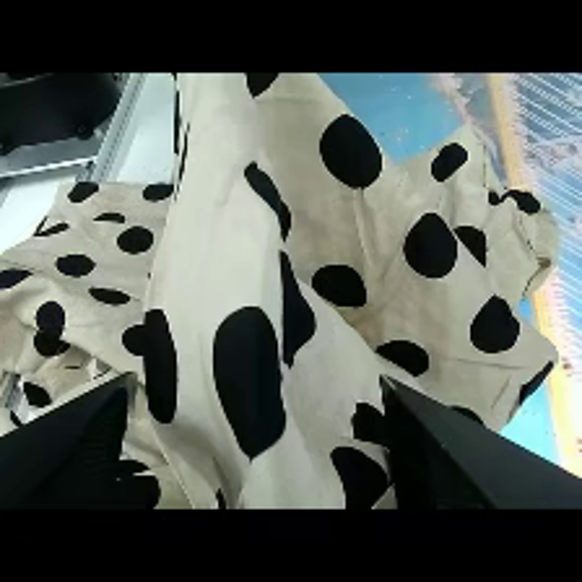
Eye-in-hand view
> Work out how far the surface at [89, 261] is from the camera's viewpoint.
Approximately 19.1 inches.
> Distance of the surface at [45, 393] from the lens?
Approximately 17.2 inches.
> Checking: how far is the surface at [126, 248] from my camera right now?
Approximately 19.7 inches.
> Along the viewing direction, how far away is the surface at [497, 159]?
Approximately 17.9 inches.
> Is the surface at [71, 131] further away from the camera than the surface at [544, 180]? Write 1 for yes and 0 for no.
1
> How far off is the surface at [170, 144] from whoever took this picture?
Approximately 24.0 inches.
